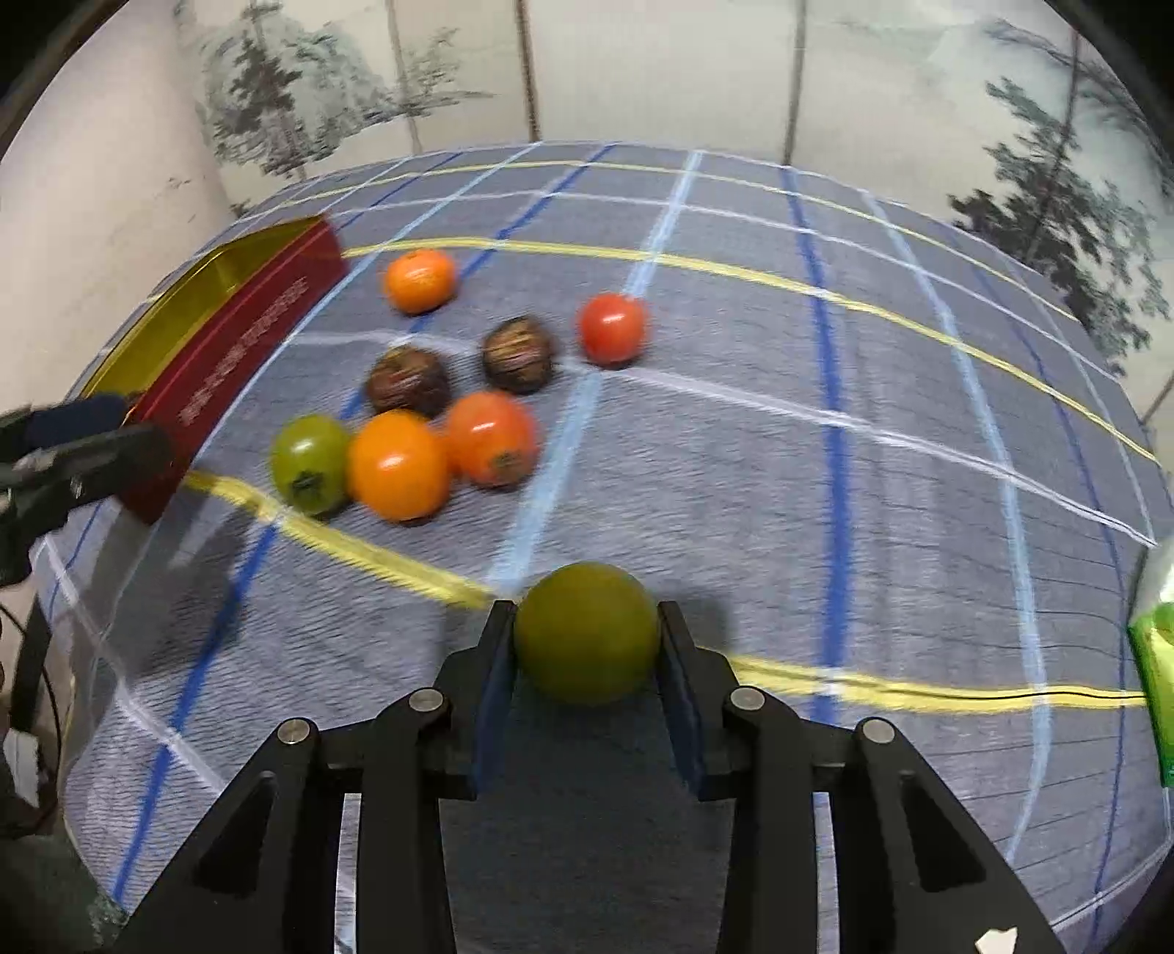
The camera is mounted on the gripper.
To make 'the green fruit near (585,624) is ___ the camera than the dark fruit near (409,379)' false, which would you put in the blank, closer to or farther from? farther from
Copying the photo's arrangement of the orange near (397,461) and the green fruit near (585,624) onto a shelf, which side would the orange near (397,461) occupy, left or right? left
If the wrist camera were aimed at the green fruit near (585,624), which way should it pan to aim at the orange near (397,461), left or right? left
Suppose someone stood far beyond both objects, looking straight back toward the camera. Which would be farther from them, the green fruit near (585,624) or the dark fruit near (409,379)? the green fruit
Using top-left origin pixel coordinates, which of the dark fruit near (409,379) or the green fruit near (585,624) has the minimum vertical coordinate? the dark fruit
